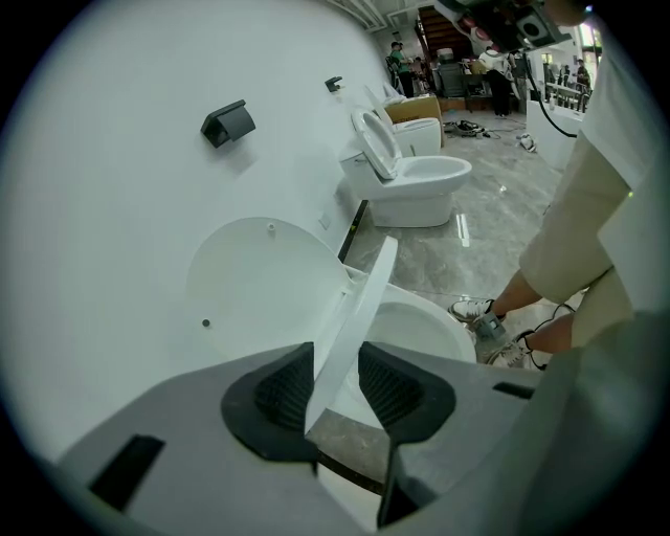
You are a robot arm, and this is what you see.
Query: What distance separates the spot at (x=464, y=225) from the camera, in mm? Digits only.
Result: 920
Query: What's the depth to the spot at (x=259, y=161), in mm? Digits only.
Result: 604
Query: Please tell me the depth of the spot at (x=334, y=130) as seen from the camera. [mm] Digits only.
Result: 1007
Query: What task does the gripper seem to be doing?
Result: Moving a toilet seat
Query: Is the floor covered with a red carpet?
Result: No, the floor is grey and shiny, with no red carpet.
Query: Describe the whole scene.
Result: A gripper with black fingers is at a white toilet seat, with more white toilets lined up along a white wall beyond it. A person in light shorts and sneakers stands on the right on a shiny grey floor. Other people and assorted equipment are visible in the background.
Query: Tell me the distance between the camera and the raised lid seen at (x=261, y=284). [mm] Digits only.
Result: 355
